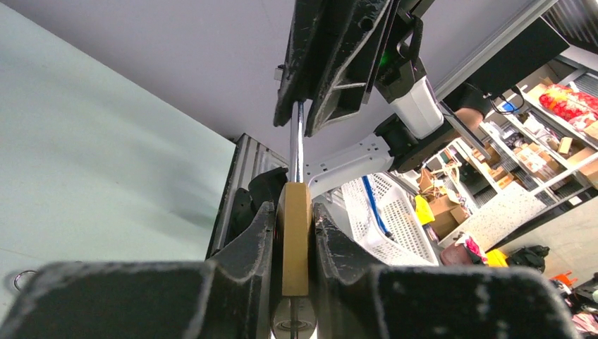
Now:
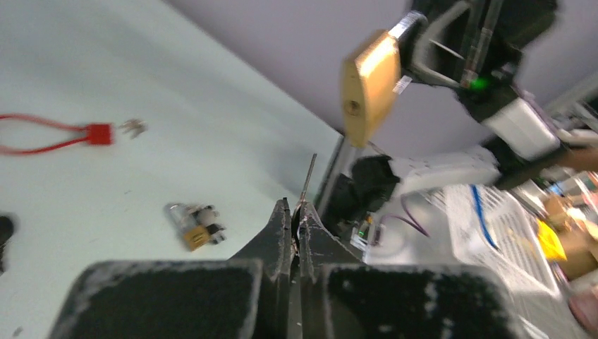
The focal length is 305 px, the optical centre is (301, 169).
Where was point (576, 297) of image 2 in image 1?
[444, 251]
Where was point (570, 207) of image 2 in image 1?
[435, 179]
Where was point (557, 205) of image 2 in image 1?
[427, 180]
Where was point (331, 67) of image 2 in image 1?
[219, 72]
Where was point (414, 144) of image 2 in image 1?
[310, 146]
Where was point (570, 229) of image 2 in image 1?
[437, 197]
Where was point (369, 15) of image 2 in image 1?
[254, 18]
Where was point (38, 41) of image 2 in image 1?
out of view
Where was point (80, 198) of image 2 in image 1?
out of view
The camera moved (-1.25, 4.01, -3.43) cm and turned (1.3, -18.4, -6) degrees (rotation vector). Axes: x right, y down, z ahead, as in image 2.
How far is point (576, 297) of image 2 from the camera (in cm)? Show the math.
Match in image 1: (444, 251)
Lens distortion: small
With the camera's turn undone = (444, 251) rotated by (-1.3, 18.4, 6) degrees = (579, 304)
Parallax in y = 304 − 297 = 7 px, too small to triangulate
Depth ≈ 275.1 cm
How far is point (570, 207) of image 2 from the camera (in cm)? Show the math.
Match in image 1: (435, 179)
Lens distortion: small
With the camera's turn undone = (435, 179) rotated by (-1.3, 18.4, 6) degrees = (574, 212)
Parallax in y = 212 − 207 = 5 px, too small to triangulate
Depth ≈ 343.3 cm
